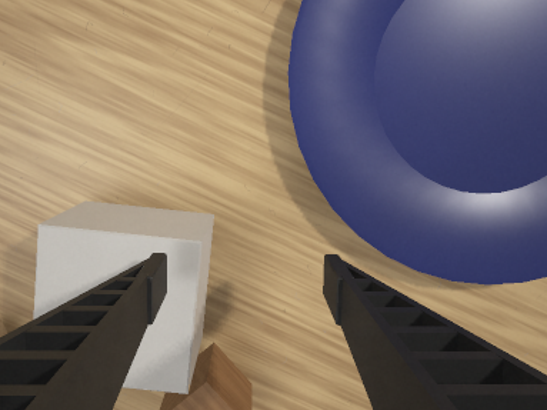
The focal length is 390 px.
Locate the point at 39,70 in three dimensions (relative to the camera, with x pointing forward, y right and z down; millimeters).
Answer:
(191, -122, -70)

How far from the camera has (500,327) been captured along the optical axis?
23.4 centimetres

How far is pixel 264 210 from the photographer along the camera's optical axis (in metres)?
0.214

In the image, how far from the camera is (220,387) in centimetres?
20.5

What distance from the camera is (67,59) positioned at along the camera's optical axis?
19.1 centimetres

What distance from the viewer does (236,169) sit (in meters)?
0.208

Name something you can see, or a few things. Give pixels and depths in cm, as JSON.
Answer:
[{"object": "plate", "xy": [504, 65], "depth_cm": 19.7}, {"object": "block", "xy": [209, 409], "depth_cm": 20.1}, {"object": "box", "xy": [116, 246], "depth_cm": 16.6}]

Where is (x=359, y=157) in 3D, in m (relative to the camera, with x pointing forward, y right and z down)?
(0.198, 0.042, -0.025)

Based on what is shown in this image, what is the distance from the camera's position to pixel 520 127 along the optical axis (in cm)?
20.5

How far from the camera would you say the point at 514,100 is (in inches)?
7.93

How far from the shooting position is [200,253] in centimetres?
16.9
